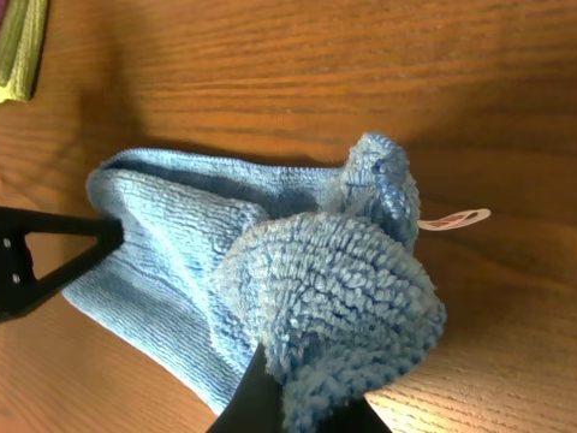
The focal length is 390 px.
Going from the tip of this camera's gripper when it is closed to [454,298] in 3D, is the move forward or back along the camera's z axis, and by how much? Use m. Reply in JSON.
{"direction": "forward", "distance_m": 0.063}

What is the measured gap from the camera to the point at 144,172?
0.831ft

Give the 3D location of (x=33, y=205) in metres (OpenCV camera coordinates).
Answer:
(-0.226, -0.010, 0.343)

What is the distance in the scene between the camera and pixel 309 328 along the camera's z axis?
0.077m

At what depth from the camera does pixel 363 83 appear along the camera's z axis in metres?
0.184

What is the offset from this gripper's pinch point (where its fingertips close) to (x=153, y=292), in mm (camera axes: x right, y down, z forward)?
(-84, 13, 146)

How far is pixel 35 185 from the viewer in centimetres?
34.2

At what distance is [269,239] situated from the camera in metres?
0.094

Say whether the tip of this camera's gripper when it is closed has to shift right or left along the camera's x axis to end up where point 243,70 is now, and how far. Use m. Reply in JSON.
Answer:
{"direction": "left", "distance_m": 0.026}

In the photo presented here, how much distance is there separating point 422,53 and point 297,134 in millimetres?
69

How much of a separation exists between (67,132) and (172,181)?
143mm

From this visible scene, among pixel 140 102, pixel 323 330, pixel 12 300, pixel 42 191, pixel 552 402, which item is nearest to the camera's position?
pixel 323 330

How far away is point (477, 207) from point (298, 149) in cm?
9.0

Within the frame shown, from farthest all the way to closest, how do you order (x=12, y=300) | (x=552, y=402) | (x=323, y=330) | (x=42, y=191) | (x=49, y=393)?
(x=42, y=191)
(x=49, y=393)
(x=12, y=300)
(x=552, y=402)
(x=323, y=330)

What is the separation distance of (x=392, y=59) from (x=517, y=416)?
0.509 feet

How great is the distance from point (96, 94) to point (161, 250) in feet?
0.489

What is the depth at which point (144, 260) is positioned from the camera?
0.814 feet

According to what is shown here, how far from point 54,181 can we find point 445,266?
313 millimetres

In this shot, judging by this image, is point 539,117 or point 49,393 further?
point 49,393

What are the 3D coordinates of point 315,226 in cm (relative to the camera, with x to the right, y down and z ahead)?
(0.6, 0.2, 8.9)

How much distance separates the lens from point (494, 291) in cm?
15.1

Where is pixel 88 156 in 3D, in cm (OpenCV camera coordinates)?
(-15.5, -4.6, 30.1)

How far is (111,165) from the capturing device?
0.264 meters

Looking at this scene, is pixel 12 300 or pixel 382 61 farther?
pixel 12 300

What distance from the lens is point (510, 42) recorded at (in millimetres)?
152

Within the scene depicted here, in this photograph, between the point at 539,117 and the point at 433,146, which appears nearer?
the point at 539,117

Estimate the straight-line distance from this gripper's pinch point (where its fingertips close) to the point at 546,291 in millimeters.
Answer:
106
